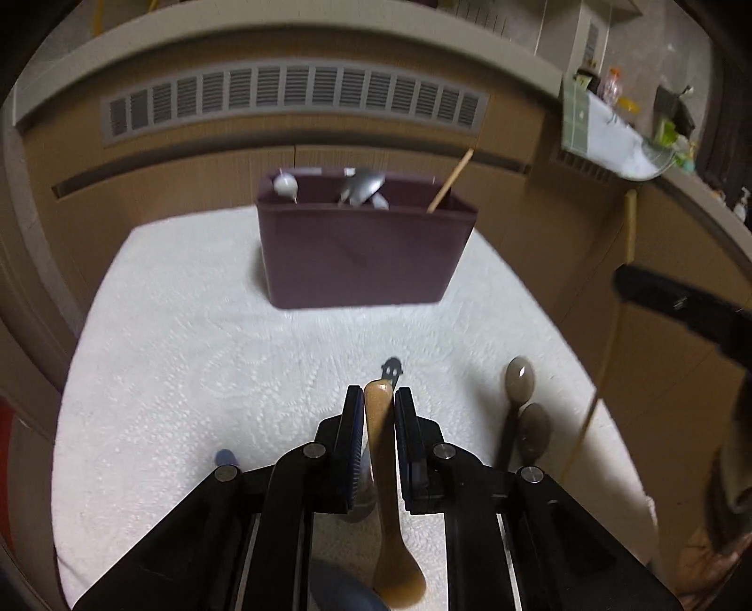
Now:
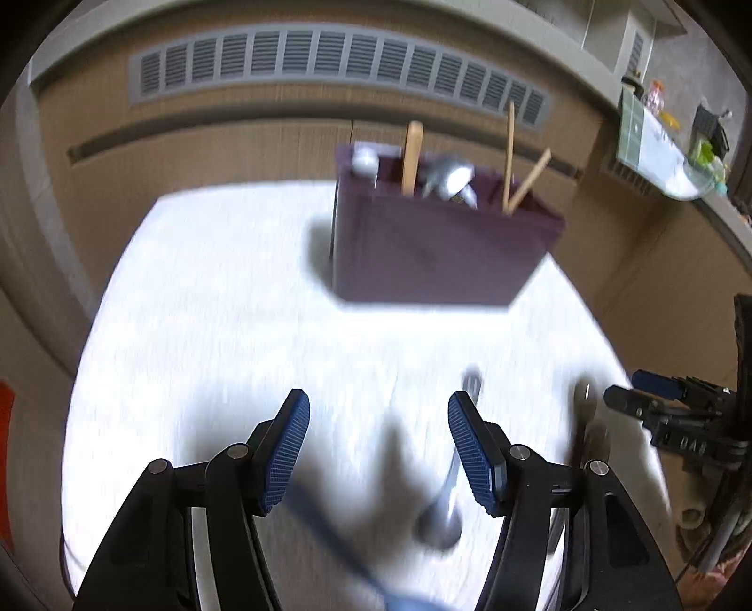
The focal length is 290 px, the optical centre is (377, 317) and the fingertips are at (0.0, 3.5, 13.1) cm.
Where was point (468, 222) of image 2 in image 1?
[384, 225]
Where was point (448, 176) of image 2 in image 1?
[359, 187]
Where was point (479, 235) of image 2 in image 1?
[396, 236]
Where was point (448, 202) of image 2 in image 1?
[359, 210]
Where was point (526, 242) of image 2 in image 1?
[442, 236]
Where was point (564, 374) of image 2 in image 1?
[497, 356]
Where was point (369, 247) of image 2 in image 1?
[294, 257]
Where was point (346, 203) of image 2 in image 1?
[266, 221]
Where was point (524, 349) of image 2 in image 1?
[453, 336]
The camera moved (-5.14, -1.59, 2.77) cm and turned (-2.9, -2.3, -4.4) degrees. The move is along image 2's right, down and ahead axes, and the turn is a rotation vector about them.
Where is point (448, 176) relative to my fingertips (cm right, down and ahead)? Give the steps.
In image 1: (359, 187)
Lens distortion: too large to triangulate
Depth by eye ≈ 20.5 cm
Right of the camera ≈ 5.6 cm
Down from the camera ≈ -11.2 cm
Offset = (right, down, depth) − fingertips = (5.6, -11.2, 20.5) − (0.0, 3.5, 13.1) = (5.6, -14.7, 7.4) cm
Would closing now pinch that exact spot? no
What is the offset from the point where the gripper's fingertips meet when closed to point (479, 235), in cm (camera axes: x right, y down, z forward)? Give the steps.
In image 1: (396, 236)
Lens distortion: too large to triangulate
Depth by eye ≈ 18.7 cm
Right of the camera ≈ 7.1 cm
Down from the camera ≈ -5.7 cm
Offset = (right, down, depth) − fingertips = (7.1, -5.7, 18.7) − (0.0, 3.5, 13.1) = (7.1, -9.2, 5.6) cm
Would closing now pinch that exact spot? no
